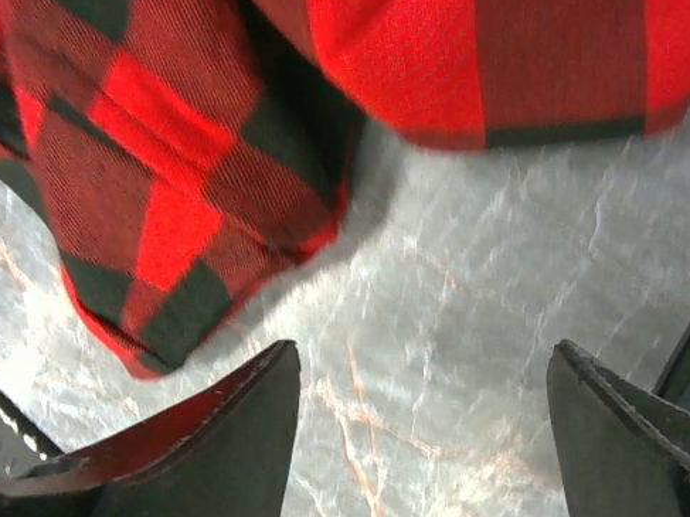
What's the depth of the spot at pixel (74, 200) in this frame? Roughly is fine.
7 in.

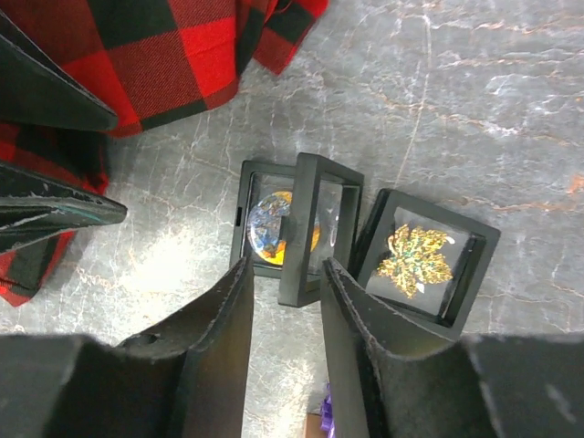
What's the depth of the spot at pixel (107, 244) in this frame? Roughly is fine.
10 in.

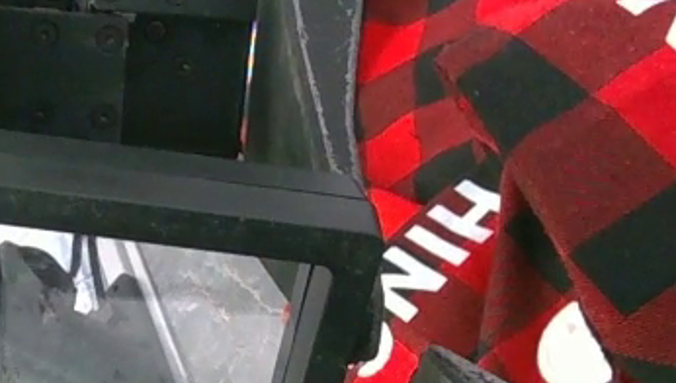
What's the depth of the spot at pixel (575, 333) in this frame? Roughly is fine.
13 in.

